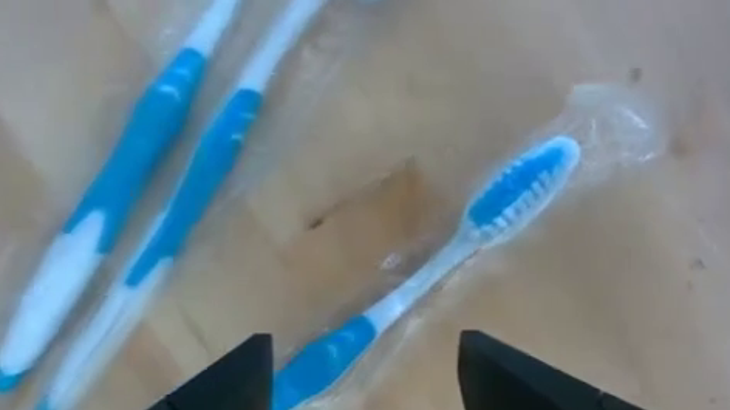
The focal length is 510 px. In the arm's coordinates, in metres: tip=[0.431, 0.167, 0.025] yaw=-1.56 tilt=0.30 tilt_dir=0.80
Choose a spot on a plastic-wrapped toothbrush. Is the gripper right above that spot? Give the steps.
Plastic-wrapped toothbrush: pixel (607, 123)
Where the gripper would land: (389, 327)
Gap right in the picture ~ 0.051 m
Gap up in the picture ~ 0.052 m
Picture right, in the arm's axes = (cos(yaw), sin(yaw)) = (cos(-1.56), sin(-1.56)) = (0.011, -1.000)
Picture up, in the arm's axes = (-sin(yaw), cos(yaw)) = (1.000, 0.011)
Move = gap right * picture right + gap up * picture up = 0.051 * (0.011, -1.000) + 0.052 * (1.000, 0.011) = (0.053, -0.050) m
Goal = tip + move = (0.431, 0.167) + (0.053, -0.050) = (0.484, 0.117) m
Distance to move = sqrt(0.053**2 + (-0.050)**2) = 0.073 m
Lined up (within 0.02 m)? 0.073 >= 0.02, so no
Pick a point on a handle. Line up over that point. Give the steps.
Handle: pixel (325, 359)
Where the gripper would land: (389, 327)
Gap right in the picture ~ -0.017 m
Gap up in the picture ~ -0.010 m
Picture right, in the arm's axes = (cos(yaw), sin(yaw)) = (cos(-1.56), sin(-1.56)) = (0.011, -1.000)
Picture up, in the arm's axes = (-sin(yaw), cos(yaw)) = (1.000, 0.011)
Move = gap right * picture right + gap up * picture up = -0.017 * (0.011, -1.000) + (-0.010) * (1.000, 0.011) = (-0.010, 0.017) m
Goal = tip + move = (0.431, 0.167) + (-0.010, 0.017) = (0.421, 0.184) m
Distance to move = sqrt((-0.010)**2 + 0.017**2) = 0.01972 m
Lined up before the move (within 0.02 m)? 0.01972 < 0.02, so yes
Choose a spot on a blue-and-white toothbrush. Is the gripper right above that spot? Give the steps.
Blue-and-white toothbrush: pixel (116, 317)
Where the gripper would land: (389, 327)
Gap right in the picture ~ -0.077 m
Gap up in the picture ~ 0.000 m
Picture right, in the arm's axes = (cos(yaw), sin(yaw)) = (cos(-1.56), sin(-1.56)) = (0.011, -1.000)
Picture up, in the arm's axes = (-sin(yaw), cos(yaw)) = (1.000, 0.011)
Move = gap right * picture right + gap up * picture up = -0.077 * (0.011, -1.000) + 0.000 * (1.000, 0.011) = (-0.001, 0.077) m
Goal = tip + move = (0.431, 0.167) + (-0.001, 0.077) = (0.430, 0.244) m
Distance to move = sqrt((-0.001)**2 + 0.077**2) = 0.077 m
Lined up (within 0.02 m)? 0.077 >= 0.02, so no
